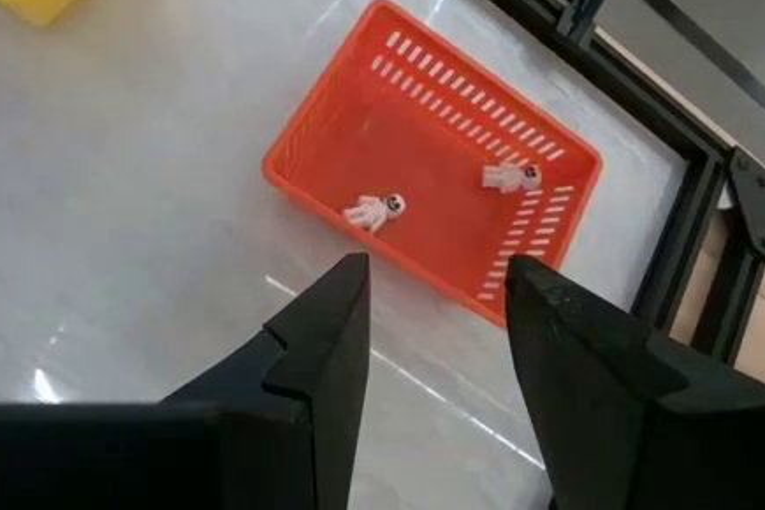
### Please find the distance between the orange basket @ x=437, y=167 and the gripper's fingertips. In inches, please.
9.3 in.

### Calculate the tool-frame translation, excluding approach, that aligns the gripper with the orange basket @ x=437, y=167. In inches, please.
0.5 in right, 2.1 in down.

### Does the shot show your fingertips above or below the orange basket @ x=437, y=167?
Below.

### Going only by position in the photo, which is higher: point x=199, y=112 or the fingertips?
Point x=199, y=112.

